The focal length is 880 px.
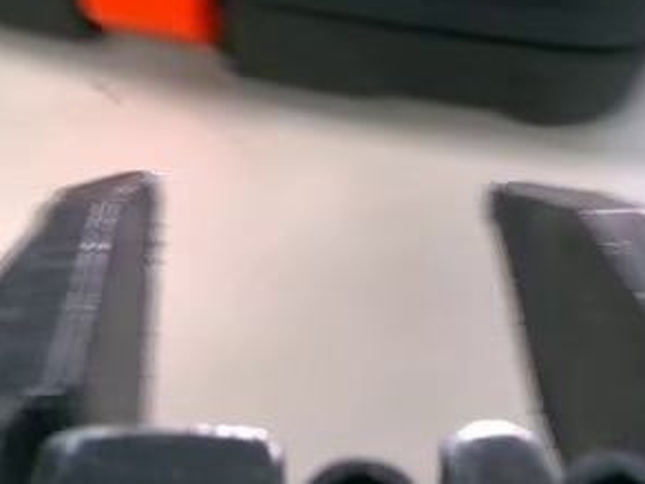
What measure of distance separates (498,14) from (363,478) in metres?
0.117

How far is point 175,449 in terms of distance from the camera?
6.1 centimetres

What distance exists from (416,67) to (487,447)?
0.122 metres

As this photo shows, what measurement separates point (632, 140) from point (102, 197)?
4.77 inches

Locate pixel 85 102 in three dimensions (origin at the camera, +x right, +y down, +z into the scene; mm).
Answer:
(-51, -30, 184)

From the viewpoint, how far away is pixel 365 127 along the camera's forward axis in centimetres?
17.7

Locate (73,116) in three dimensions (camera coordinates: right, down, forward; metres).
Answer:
(-0.053, -0.027, 0.182)

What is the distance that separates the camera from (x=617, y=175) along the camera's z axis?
168mm

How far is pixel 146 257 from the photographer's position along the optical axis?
0.093 metres

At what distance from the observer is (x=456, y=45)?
0.548ft

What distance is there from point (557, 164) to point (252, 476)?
0.417 feet

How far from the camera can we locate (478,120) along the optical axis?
0.179 m

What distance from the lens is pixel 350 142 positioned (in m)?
0.174

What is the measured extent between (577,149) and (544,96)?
12 millimetres

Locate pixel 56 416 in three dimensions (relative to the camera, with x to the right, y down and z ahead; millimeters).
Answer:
(-20, 13, 66)

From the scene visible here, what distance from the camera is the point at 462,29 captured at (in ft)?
0.537

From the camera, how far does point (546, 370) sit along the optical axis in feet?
0.309
